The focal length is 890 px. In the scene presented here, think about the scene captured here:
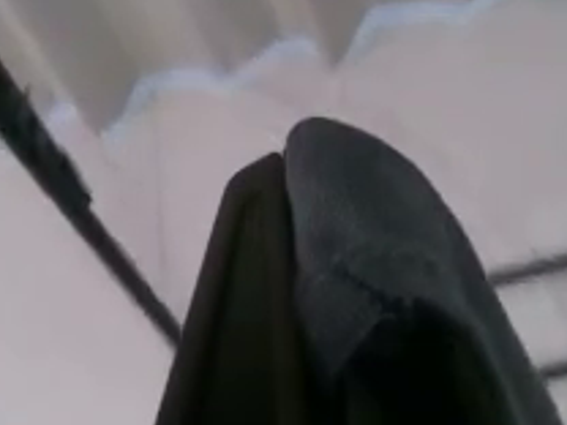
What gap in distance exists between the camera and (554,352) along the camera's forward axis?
3.656 ft

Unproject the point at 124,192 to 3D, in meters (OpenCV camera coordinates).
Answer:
(-0.261, -0.033, 1.444)

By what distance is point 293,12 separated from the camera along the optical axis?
142.6 cm

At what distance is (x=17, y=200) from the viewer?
148.0 cm

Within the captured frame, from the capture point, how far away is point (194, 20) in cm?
141.4

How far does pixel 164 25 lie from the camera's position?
4.754ft

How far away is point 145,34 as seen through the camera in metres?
1.46

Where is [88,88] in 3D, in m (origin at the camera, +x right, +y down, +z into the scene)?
(-0.326, -0.207, 1.466)

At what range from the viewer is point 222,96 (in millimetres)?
1511

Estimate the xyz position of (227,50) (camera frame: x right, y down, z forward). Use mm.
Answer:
(-93, -270, 1478)

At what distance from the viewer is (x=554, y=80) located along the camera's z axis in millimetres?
1361

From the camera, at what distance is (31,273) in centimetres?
138.4
